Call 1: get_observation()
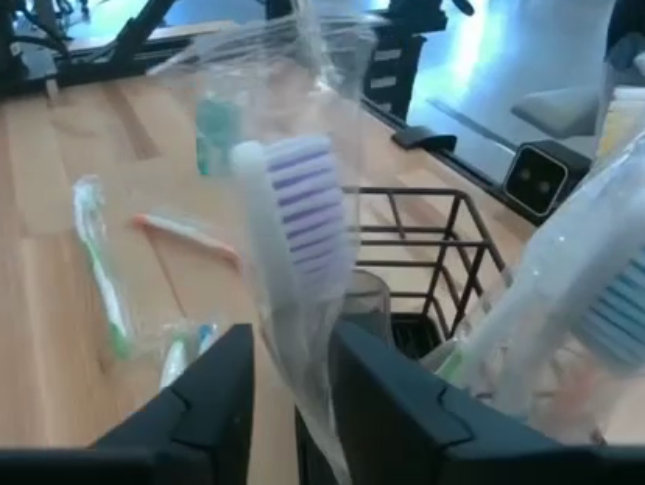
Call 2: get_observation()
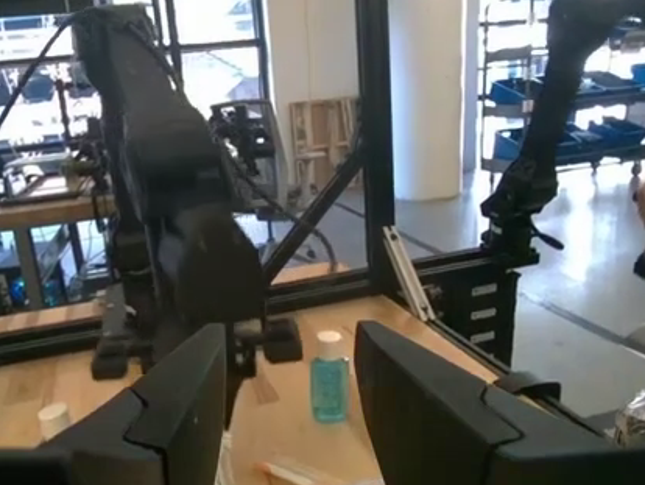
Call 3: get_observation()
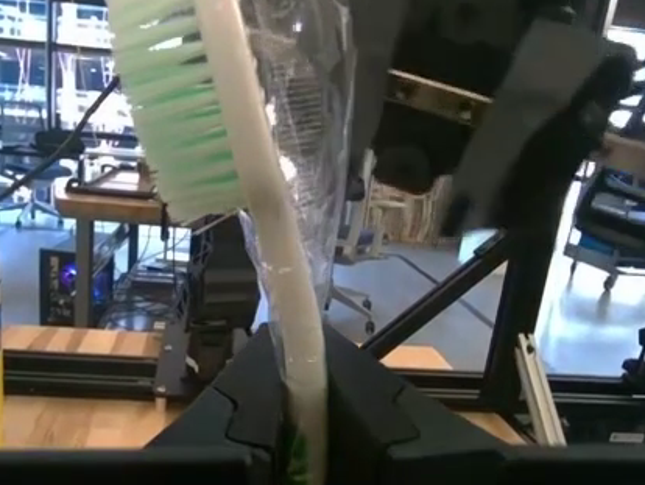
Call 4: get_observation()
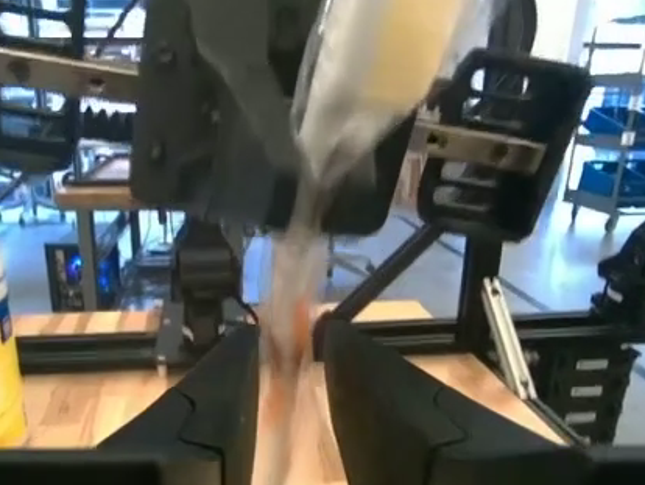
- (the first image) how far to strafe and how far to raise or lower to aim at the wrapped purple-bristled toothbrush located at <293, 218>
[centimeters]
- 0 centimeters to the left; 3 centimeters up.
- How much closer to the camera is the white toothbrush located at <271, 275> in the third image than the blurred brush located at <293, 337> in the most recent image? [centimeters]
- 3 centimeters.
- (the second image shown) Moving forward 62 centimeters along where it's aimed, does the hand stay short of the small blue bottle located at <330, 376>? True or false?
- False.
